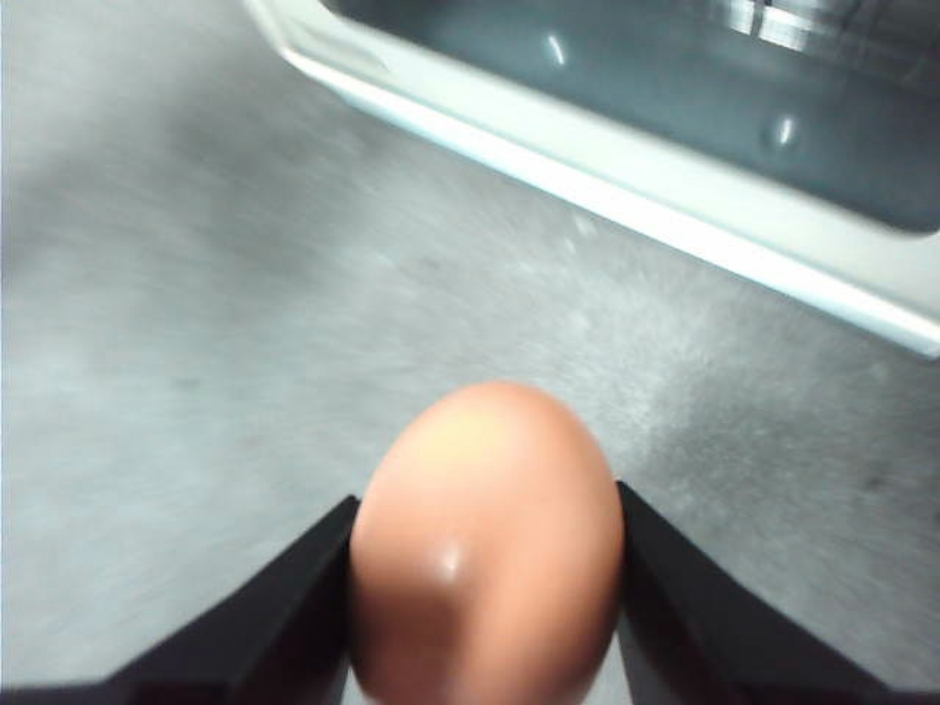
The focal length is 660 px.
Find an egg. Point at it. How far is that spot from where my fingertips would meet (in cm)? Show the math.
Where the fingertips would meet: pixel (486, 509), depth: about 12.3 cm
Egg: pixel (488, 539), depth: about 8.6 cm
Forward = object depth - fingertip depth = 8.6 - 12.3 = -3.7 cm
Right of the fingertips: about 0.0 cm
Down from the fingertips: about -0.5 cm
Straight-line distance = sqrt(forward^2 + right^2 + down^2) = sqrt((-3.7)^2 + 0.0^2 + (-0.5)^2) = 3.7 cm
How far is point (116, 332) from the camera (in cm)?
31.5
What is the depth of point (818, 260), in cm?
22.4
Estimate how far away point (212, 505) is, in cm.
27.9
